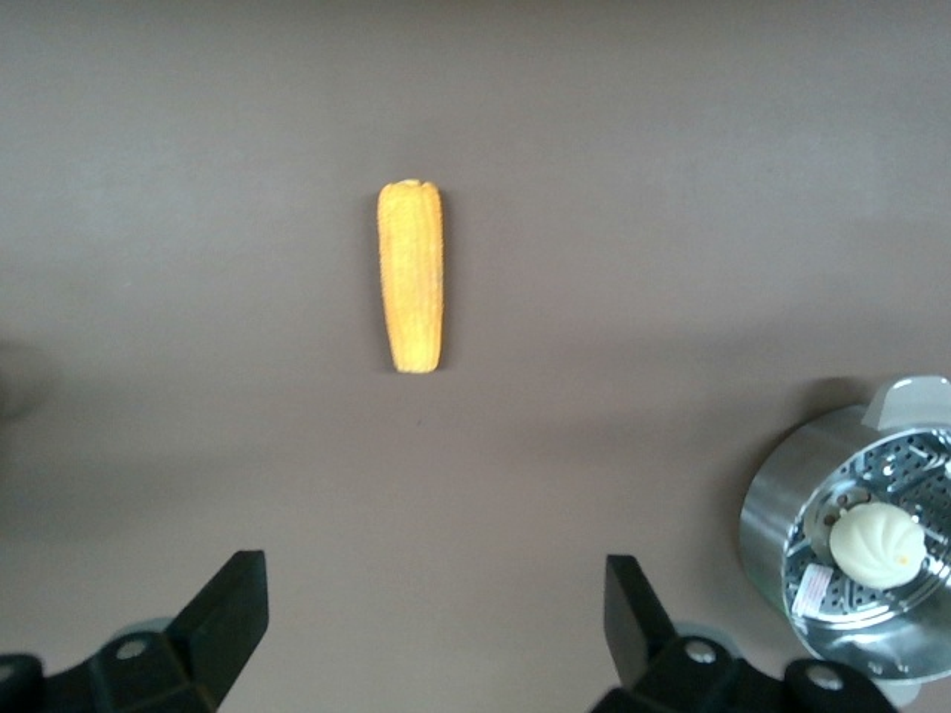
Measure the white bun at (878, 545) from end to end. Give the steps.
Physical span ≈ 7.8 cm
Opposite edges: (850, 578), (906, 513)
Span in the image = √((906 - 850)² + (578 - 513)²) = 86 px
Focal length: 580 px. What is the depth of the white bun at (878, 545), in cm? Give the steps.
Distance = focal length × physical span / span in the image = 580 × 7.8 / 86 = 52.6 cm
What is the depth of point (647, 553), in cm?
55.6
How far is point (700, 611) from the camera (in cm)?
57.1
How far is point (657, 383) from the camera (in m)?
0.525
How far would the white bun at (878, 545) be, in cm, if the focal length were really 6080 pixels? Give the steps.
Distance = focal length × physical span / span in the image = 6080 × 7.8 / 86 = 551.4 cm
